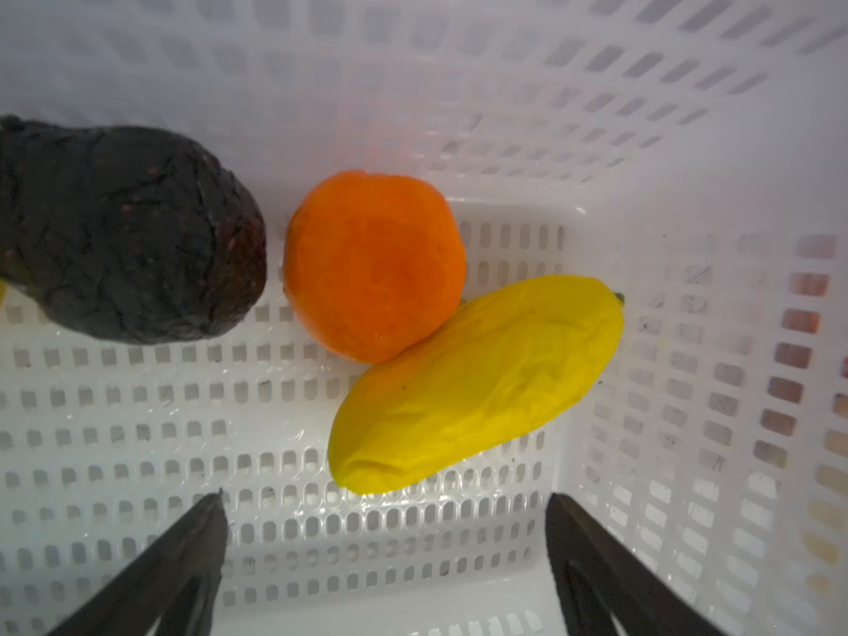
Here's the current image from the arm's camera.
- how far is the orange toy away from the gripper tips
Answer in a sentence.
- The gap from the gripper tips to the orange toy is around 6.8 cm.
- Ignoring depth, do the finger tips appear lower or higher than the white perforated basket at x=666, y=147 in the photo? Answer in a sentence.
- In the photo, the finger tips appear lower than the white perforated basket at x=666, y=147.
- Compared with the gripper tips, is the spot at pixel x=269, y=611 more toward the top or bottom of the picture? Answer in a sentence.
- The spot at pixel x=269, y=611 is nearer the bottom of the picture than the gripper tips.
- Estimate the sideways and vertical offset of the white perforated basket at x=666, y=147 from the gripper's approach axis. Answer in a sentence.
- To line the gripper up with the white perforated basket at x=666, y=147 in its own frame, it should move 9.4 cm to the right and 8.1 cm up.
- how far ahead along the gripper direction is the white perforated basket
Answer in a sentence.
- Projected onto the approach axis, the distance from the fingertips to the white perforated basket comes to 6.7 cm.
